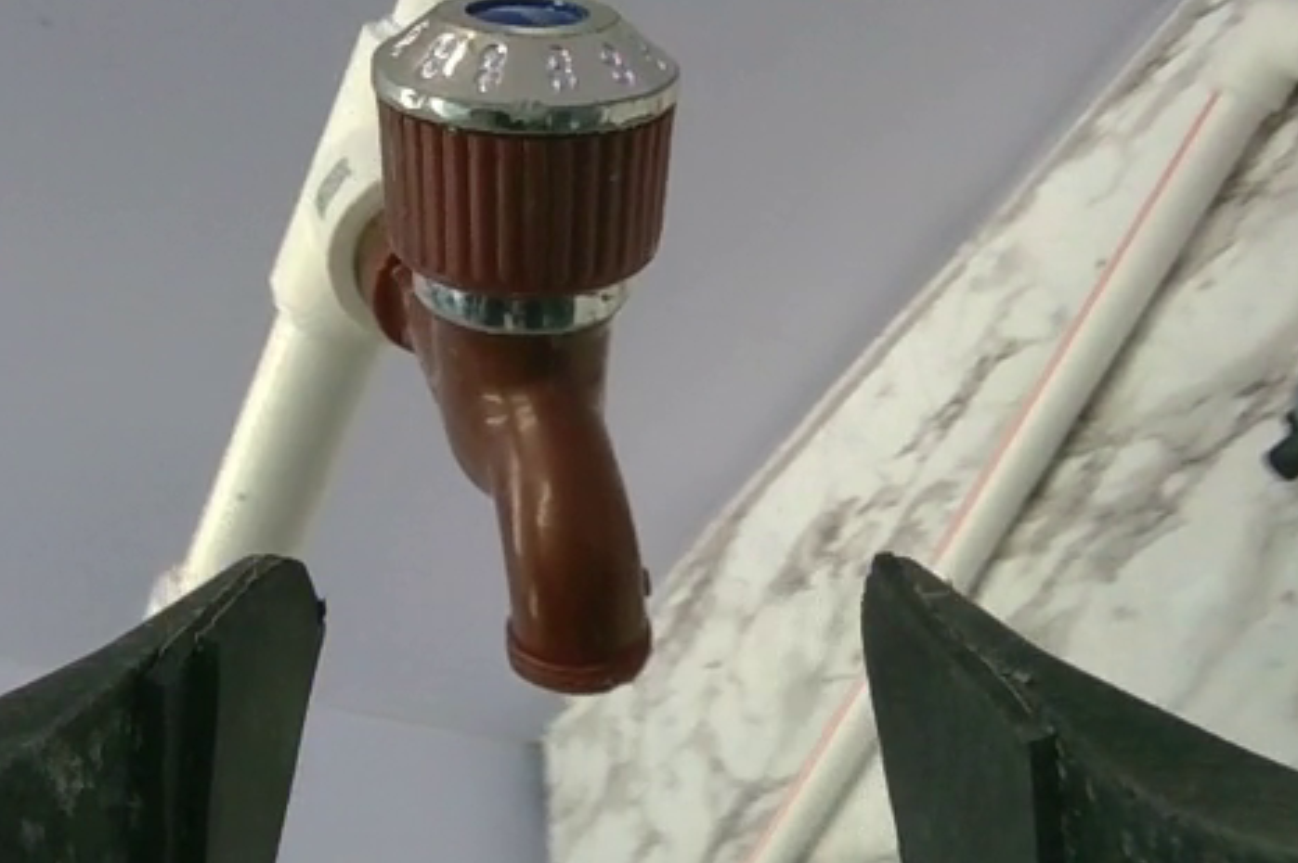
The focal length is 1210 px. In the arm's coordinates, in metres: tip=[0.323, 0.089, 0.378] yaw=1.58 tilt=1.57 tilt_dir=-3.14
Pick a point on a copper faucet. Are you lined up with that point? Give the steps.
Copper faucet: pixel (527, 93)
Spot straight below the gripper: (586, 585)
Offset right in the image ≈ 0.039 m, after correcting for the viewing angle (in raw pixels, the point is left of the landing spot)
Offset up in the image ≈ 0.036 m
Image right, in the arm's axes = (cos(yaw), sin(yaw)) = (cos(1.58), sin(1.58)) = (-0.009, 1.000)
Image up, in the arm's axes = (-sin(yaw), cos(yaw)) = (-1.000, -0.009)
Move = offset right · image right + offset up · image up = 0.039 · (-0.009, 1.000) + 0.036 · (-1.000, -0.009) = (-0.036, 0.039) m
Goal = tip + move = (0.323, 0.089) + (-0.036, 0.039) = (0.287, 0.128) m
Length of the move = √((-0.036)² + 0.039²) = 0.053 m
Lined up (within 0.02 m)? 0.053 ≥ 0.02, so no
